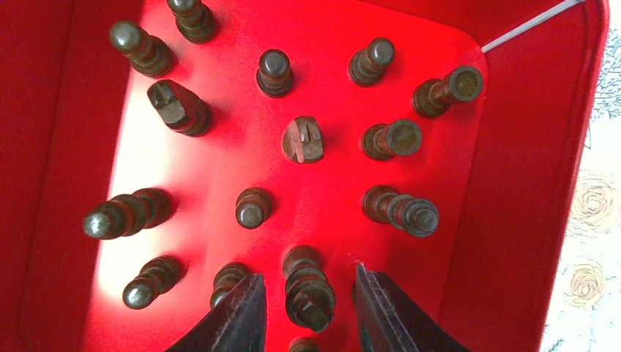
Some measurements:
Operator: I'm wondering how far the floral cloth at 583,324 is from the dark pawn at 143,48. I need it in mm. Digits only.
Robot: 241
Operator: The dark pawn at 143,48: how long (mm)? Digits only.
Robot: 26
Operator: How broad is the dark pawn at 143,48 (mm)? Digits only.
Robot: 12
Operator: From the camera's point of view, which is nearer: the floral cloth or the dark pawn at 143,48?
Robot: dark pawn
